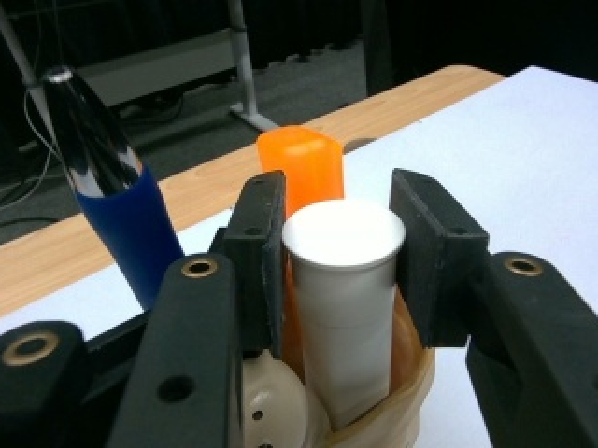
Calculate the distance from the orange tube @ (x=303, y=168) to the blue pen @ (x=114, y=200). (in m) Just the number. 0.044
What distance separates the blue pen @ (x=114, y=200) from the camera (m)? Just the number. 0.063
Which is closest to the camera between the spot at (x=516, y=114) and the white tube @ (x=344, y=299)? white tube @ (x=344, y=299)
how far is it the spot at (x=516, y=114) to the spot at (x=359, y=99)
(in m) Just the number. 1.639
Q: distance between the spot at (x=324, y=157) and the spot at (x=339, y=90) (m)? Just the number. 2.055
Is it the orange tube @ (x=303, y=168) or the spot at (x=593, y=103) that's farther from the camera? spot at (x=593, y=103)
